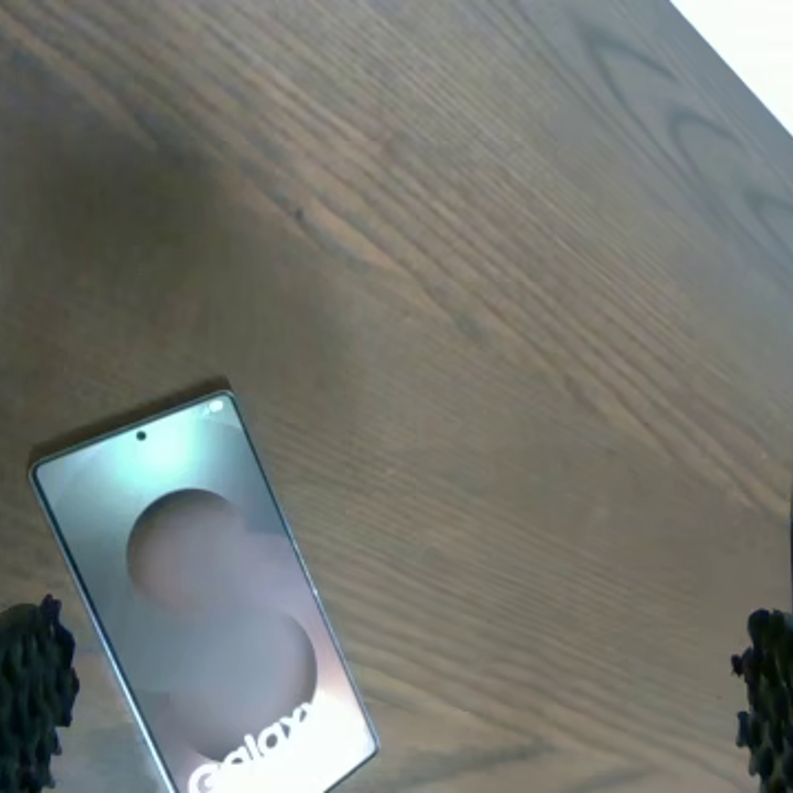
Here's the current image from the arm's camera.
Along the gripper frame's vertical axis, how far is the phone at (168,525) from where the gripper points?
8.8 cm down
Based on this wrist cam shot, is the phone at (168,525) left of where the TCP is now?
Yes
